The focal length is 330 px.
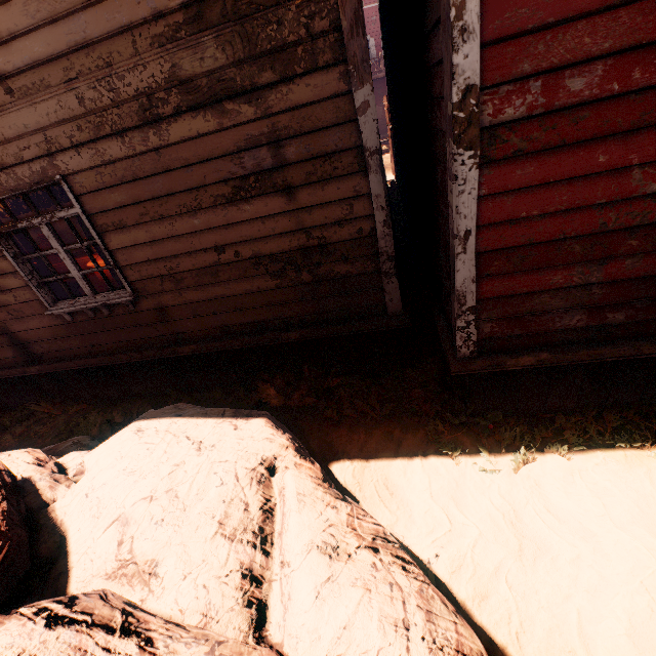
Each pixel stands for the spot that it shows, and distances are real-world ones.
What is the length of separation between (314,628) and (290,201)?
3406 mm

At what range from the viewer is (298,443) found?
3436 millimetres

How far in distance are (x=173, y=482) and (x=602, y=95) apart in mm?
4043

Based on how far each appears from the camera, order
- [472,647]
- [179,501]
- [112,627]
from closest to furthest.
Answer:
1. [112,627]
2. [472,647]
3. [179,501]

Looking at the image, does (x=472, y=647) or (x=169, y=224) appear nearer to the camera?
(x=472, y=647)

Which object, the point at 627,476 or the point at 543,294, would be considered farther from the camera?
the point at 627,476

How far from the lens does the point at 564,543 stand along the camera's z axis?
2594 mm

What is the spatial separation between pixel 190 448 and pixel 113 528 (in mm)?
798

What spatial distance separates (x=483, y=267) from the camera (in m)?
2.64

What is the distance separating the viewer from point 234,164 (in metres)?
3.28

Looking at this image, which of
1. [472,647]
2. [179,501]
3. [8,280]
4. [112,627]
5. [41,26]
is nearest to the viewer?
[112,627]

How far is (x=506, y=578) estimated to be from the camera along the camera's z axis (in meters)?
2.51

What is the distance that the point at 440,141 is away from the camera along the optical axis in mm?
2689

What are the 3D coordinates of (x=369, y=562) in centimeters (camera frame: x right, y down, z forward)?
(28, 155, 218)

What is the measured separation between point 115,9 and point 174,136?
948 millimetres

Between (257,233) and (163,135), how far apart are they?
4.09 feet

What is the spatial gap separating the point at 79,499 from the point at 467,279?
3.83m

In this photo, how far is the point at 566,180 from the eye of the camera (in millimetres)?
2246

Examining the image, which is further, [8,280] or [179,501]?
[8,280]

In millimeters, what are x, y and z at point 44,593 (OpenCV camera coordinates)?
(-1978, 1856, 2289)

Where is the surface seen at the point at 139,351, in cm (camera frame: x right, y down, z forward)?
(-275, 34, 480)

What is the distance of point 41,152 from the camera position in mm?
3420

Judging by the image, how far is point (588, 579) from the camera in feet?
7.88
